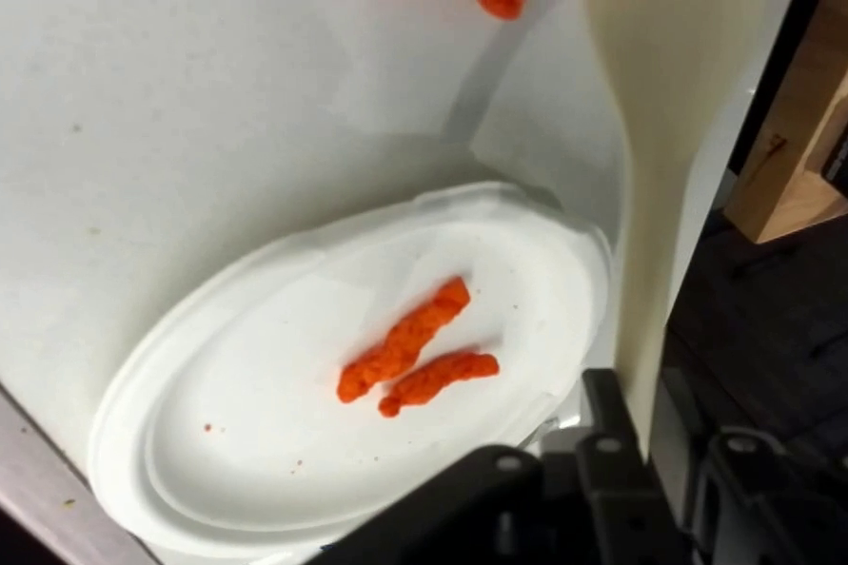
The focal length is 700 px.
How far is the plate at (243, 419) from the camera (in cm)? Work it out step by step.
Physical size ≈ 14.0 cm
Edge pixels: (97, 497), (603, 234)
Apparent size = √((603 - 97)² + (497 - 234)²) = 570 px
Distance = focal length × physical size / apparent size = 700 × 14.0 / 570 = 17.2 cm
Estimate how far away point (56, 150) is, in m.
0.115
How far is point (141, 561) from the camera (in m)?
0.215
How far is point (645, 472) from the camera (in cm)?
12.0
